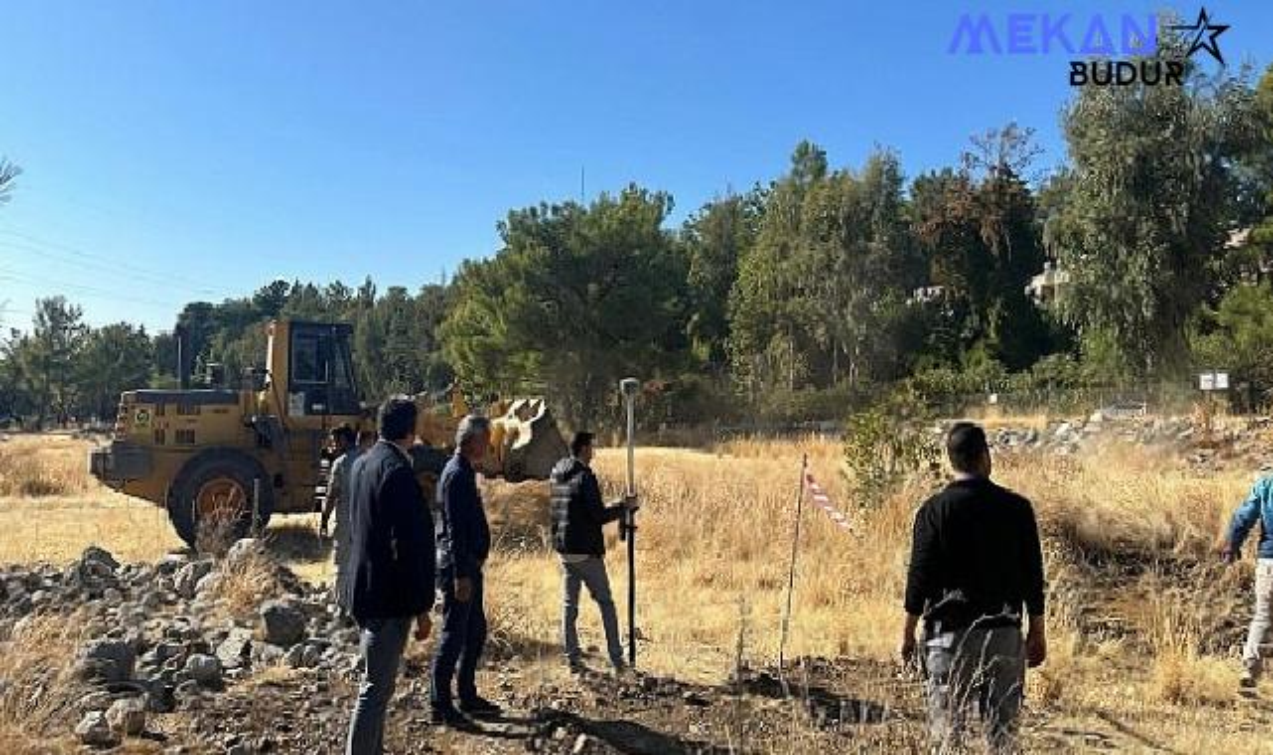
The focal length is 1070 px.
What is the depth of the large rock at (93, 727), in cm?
503.9
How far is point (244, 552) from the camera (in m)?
9.031
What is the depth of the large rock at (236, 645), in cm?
690.2
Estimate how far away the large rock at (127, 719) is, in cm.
521.9
